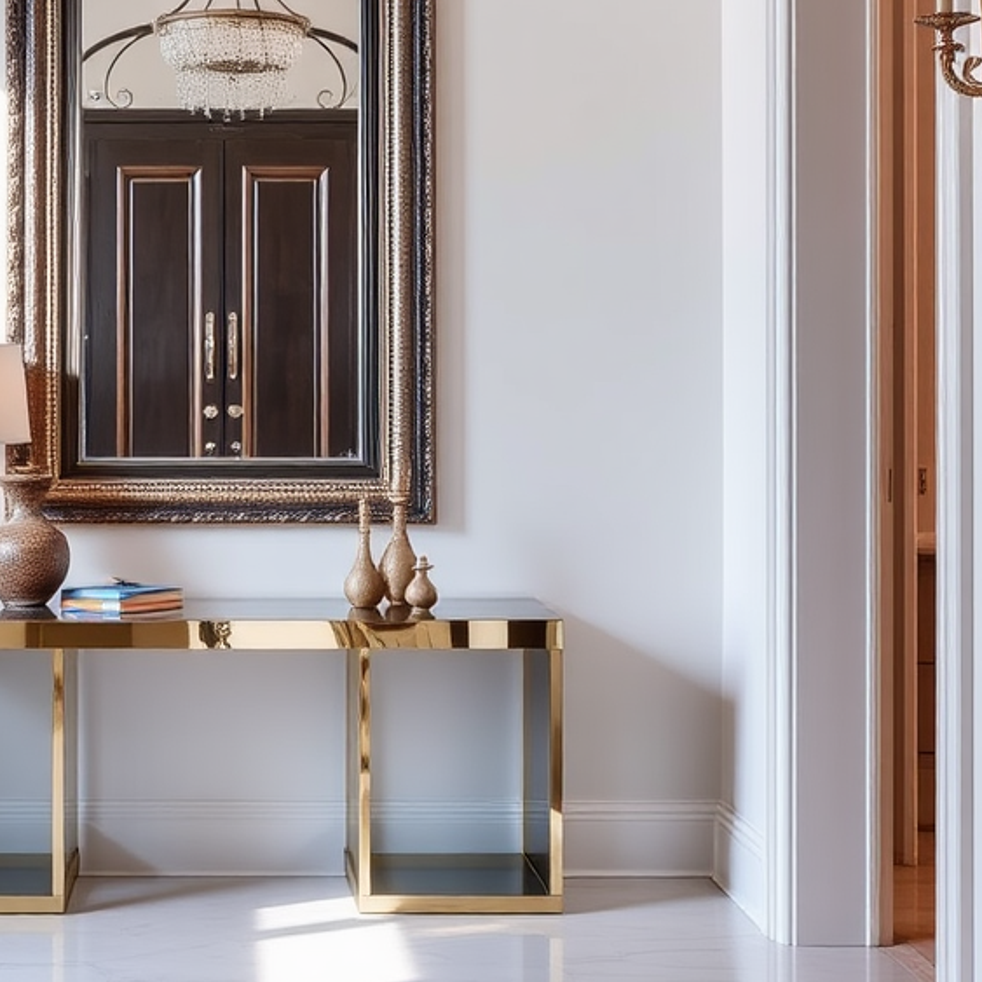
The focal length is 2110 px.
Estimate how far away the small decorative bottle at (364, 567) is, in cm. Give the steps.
Edge pixels: (368, 501), (349, 606)
Real size ≈ 22.9 cm
Size in the image = sqrt((368 - 349)^2 + (606 - 501)^2) = 107 px
Distance from the camera = focal length * real size / size in the image = 2110 * 22.9 / 107 = 451.6 cm
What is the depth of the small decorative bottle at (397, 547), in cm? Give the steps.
Edge pixels: (405, 499), (389, 611)
Real size ≈ 24.2 cm
Size in the image = sqrt((405 - 389)^2 + (611 - 499)^2) = 113 px
Distance from the camera = focal length * real size / size in the image = 2110 * 24.2 / 113 = 451.9 cm
